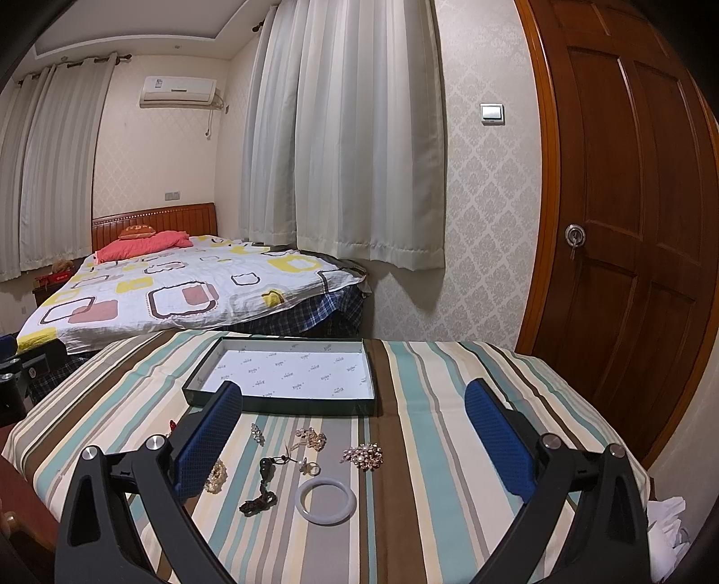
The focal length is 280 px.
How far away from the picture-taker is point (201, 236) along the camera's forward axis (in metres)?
2.362

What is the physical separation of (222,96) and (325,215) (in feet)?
8.038

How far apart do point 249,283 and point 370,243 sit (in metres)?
0.525

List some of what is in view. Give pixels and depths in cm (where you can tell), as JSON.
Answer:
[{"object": "wooden door", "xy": [629, 225]}, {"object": "box", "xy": [279, 407], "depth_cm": 40.0}, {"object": "brooch", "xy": [363, 456], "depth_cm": 32.4}, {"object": "white bangle", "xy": [326, 501]}, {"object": "ring", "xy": [310, 468]}]

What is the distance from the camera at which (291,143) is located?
4.321 ft

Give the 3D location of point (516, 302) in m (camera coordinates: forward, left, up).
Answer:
(0.805, -0.555, 0.019)

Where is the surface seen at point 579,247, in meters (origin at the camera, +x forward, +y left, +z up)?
(0.600, -0.687, 0.180)

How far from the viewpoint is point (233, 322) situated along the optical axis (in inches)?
34.02

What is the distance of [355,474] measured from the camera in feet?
0.997

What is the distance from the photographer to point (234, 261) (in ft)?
4.222

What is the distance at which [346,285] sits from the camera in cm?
116.5

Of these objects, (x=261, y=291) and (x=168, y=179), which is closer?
(x=261, y=291)

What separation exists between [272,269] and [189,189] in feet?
6.784

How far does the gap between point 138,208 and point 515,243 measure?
2967 mm

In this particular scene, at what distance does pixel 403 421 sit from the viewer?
40.0 centimetres

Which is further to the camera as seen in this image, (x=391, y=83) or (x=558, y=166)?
(x=391, y=83)

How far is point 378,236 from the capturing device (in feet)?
3.638

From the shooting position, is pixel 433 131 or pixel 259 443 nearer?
pixel 259 443
